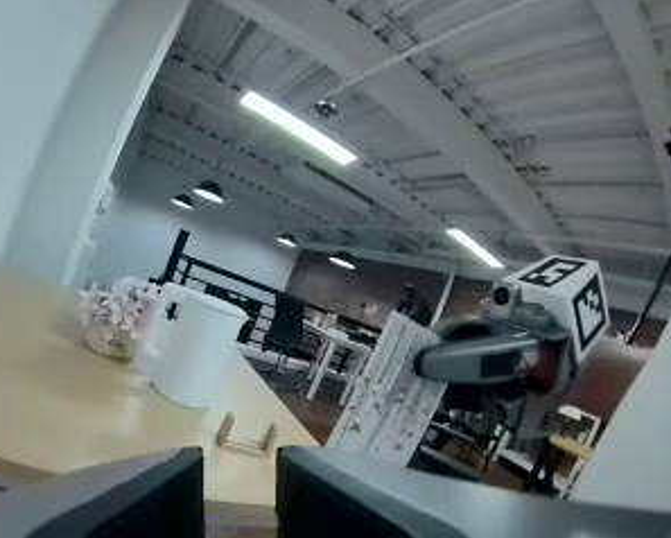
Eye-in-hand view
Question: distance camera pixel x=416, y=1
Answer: Its depth is about 172.8 centimetres.

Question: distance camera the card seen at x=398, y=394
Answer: Its depth is about 26.9 centimetres.

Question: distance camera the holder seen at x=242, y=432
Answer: Its depth is about 61.7 centimetres.

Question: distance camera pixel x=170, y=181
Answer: Its depth is about 344.8 centimetres.

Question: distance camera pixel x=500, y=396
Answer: Its depth is about 30.4 centimetres.

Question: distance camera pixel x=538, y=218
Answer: Its depth is about 339.6 centimetres.

